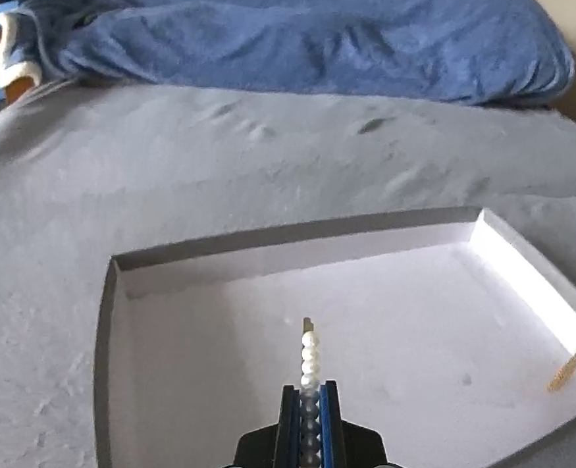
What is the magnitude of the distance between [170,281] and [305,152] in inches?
10.72

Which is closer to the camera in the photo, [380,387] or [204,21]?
[380,387]

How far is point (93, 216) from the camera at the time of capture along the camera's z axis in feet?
1.160

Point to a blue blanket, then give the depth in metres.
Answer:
(312,29), 0.816 metres

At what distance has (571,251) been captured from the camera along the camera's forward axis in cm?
34.3

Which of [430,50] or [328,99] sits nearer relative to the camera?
[328,99]

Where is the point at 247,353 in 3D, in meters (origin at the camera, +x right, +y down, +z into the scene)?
(-0.024, 0.068, 0.227)

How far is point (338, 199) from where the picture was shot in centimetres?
39.1

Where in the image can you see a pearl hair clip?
[310,355]

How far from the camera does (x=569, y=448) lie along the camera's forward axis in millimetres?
166

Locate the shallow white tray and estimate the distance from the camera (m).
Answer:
(523,259), 0.274 m

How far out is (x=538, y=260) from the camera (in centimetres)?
26.1

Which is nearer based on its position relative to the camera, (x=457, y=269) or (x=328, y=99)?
(x=457, y=269)

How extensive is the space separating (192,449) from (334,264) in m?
0.168

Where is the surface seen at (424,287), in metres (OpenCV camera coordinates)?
(0.098, 0.037, 0.277)

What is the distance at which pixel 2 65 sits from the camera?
2.227 ft

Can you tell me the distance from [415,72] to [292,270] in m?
0.739

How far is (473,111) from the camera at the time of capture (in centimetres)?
77.2

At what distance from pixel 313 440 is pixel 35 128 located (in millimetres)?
651

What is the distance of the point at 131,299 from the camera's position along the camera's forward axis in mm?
257
